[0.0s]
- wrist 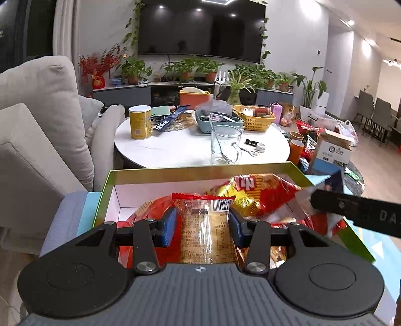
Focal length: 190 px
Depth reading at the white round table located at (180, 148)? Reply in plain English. That's 649 mm.
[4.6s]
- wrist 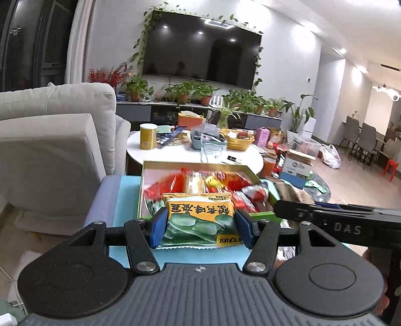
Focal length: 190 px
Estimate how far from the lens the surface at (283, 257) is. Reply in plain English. Roughly 280 mm.
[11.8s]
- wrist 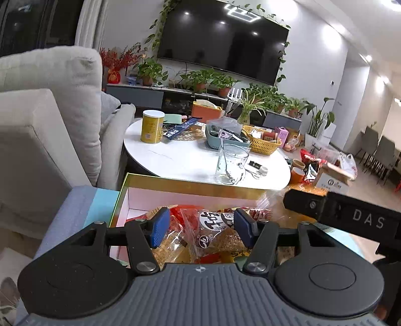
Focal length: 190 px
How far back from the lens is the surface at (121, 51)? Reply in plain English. I'd estimate 1747 mm.
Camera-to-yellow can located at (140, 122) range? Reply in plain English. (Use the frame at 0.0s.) The yellow can located at (140, 122) sits about 649 mm away.
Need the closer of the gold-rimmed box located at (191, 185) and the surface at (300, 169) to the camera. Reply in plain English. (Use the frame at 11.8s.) The nearer one is the gold-rimmed box located at (191, 185).
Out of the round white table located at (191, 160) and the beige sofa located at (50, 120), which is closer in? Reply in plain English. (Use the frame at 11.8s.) The beige sofa is in front.
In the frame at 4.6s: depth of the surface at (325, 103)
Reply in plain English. Estimated at 3298 mm.
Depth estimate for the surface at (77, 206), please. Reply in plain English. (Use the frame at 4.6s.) Depth: 590 mm.
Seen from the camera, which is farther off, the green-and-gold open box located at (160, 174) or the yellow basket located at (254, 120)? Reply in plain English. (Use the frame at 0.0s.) The yellow basket, it's more distant.
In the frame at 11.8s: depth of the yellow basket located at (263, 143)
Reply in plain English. Roughly 817 mm from the viewpoint.
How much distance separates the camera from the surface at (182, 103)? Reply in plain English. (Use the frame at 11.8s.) Maybe 2089 mm.
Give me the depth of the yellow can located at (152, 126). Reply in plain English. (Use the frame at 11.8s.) Roughly 679 mm.
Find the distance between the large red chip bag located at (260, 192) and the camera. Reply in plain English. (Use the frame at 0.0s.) Its depth is about 231 mm.
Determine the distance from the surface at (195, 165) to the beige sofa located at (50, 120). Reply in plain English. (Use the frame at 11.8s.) I get 495 mm.
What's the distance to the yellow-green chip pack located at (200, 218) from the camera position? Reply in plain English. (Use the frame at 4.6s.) 139 mm or so.
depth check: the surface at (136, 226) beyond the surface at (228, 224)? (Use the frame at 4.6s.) no
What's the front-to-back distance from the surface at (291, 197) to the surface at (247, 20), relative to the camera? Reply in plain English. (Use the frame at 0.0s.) Estimated 1609 mm.
